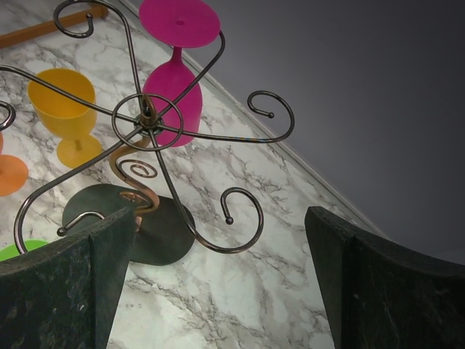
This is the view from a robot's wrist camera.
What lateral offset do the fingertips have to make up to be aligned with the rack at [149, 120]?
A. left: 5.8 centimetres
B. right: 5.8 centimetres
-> A.
